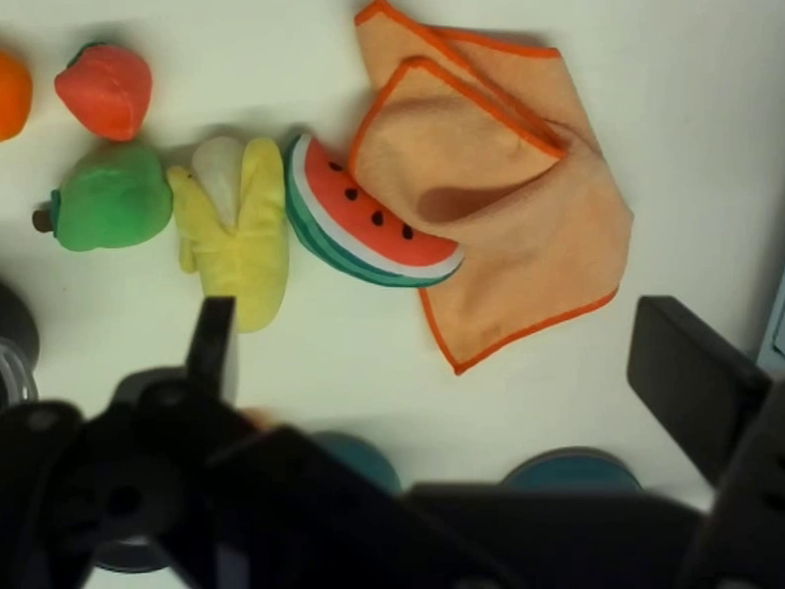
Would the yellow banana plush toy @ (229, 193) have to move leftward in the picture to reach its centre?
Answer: No.
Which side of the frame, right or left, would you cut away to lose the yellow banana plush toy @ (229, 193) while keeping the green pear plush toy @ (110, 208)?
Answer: Right.
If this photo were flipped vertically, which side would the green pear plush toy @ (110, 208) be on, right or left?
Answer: Left.
